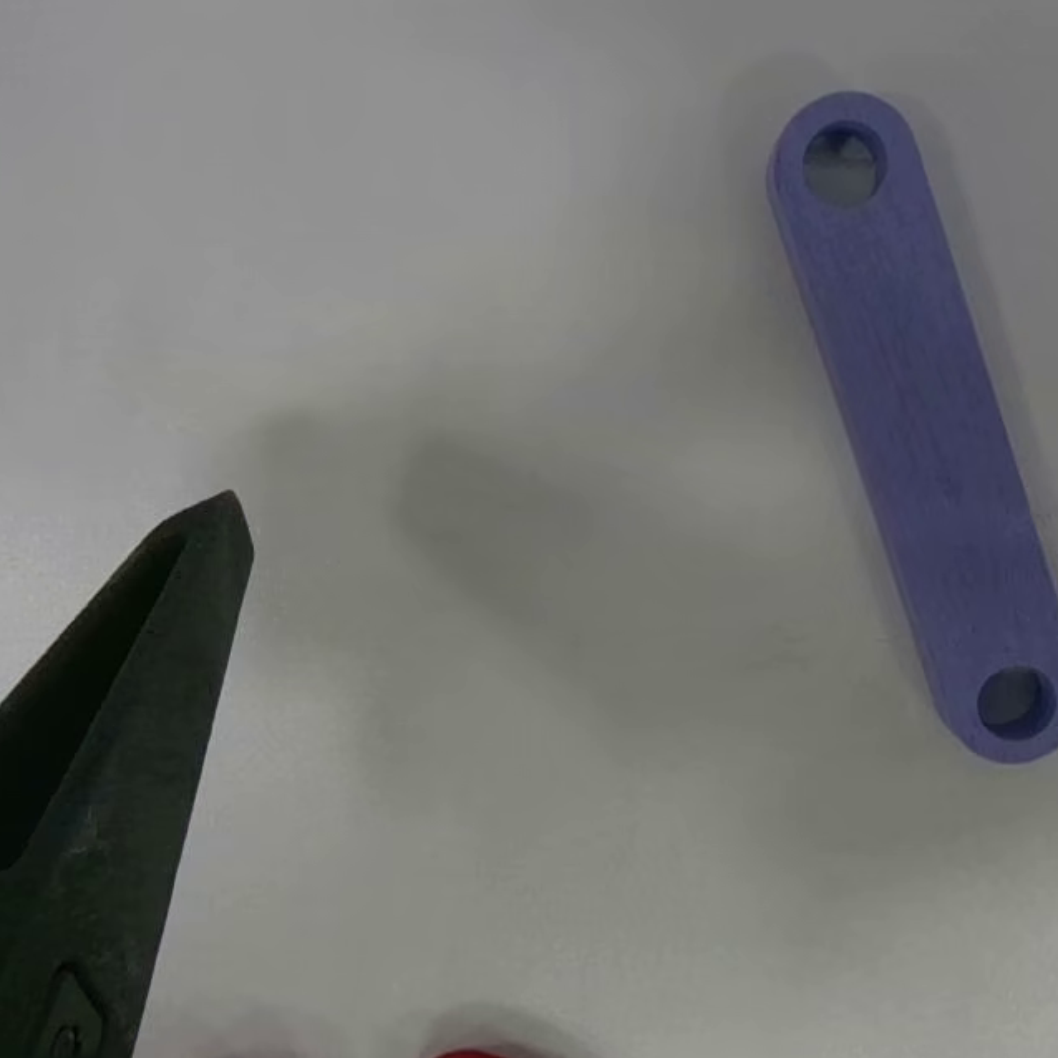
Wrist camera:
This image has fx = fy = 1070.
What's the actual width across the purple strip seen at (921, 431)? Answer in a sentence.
The true width of the purple strip seen at (921, 431) is 1.9 cm.
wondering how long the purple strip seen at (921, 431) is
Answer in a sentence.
At its longest, the purple strip seen at (921, 431) measures roughly 8.7 cm.
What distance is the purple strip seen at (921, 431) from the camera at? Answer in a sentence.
The scene depth at the purple strip seen at (921, 431) is 13.3 cm.
